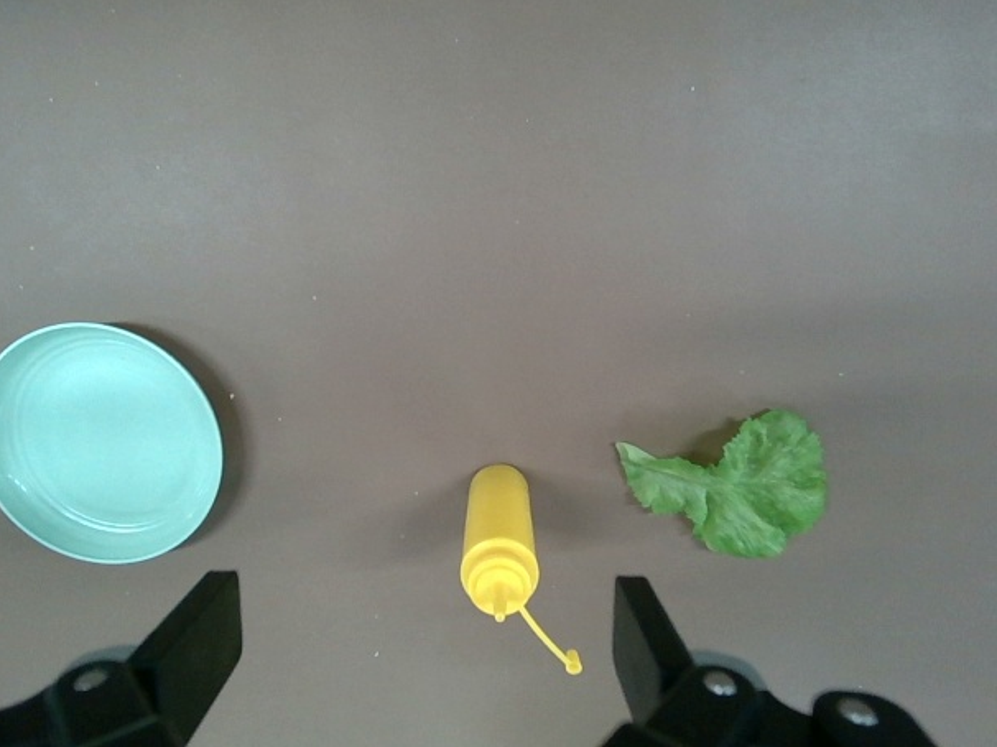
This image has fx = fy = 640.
**I want to know the distance between the gripper fingertips and the leaf @ x=760, y=496.
[A] 19.7 cm [B] 41.3 cm [C] 182.9 cm [D] 86.9 cm**
B

**Is the yellow squeeze bottle on the left or right of the gripper as seen in the photo?
[A] left [B] right**
B

**What distance along the pointing axis separates the jaws from the yellow squeeze bottle?
[A] 37.4 cm [B] 19.3 cm**
B

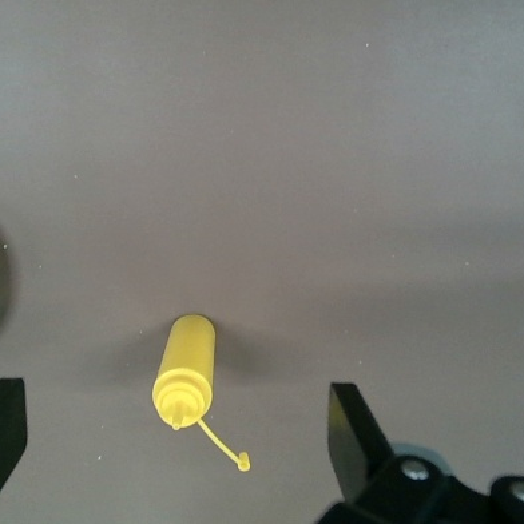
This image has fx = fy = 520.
**I want to know the distance between the gripper fingertips and the yellow squeeze bottle.
[A] 224.3 cm [B] 52.6 cm [C] 25.5 cm [D] 108.6 cm**
C

